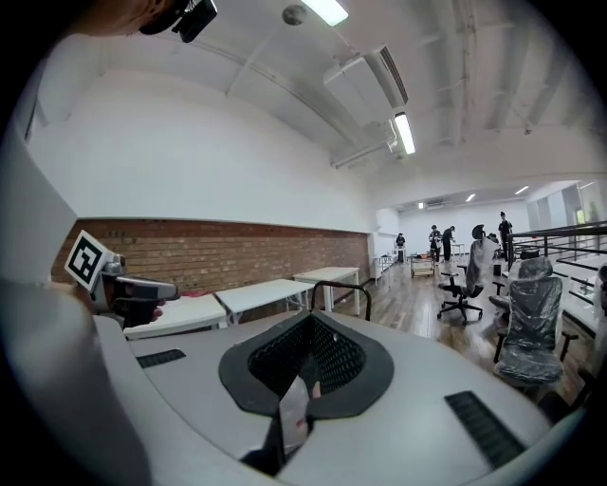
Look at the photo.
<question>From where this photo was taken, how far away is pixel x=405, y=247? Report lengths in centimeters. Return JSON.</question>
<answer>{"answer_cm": 552.4}</answer>
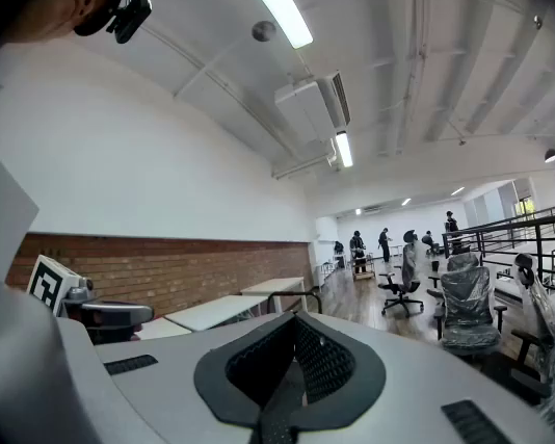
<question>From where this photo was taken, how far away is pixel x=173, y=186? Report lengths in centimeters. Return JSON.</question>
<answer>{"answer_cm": 137.6}</answer>
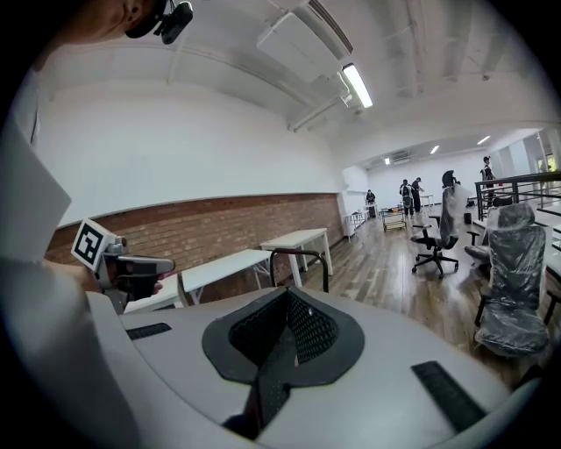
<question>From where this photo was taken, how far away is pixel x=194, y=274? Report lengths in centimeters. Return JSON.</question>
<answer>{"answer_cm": 94.6}</answer>
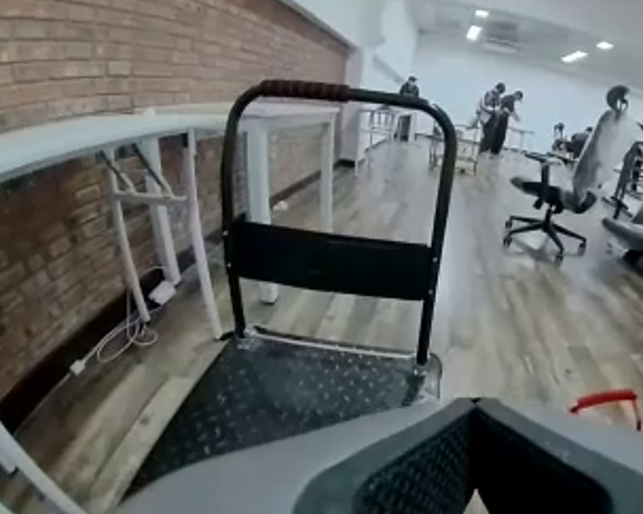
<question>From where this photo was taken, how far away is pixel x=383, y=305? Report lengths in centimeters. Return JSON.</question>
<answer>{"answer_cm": 134.7}</answer>
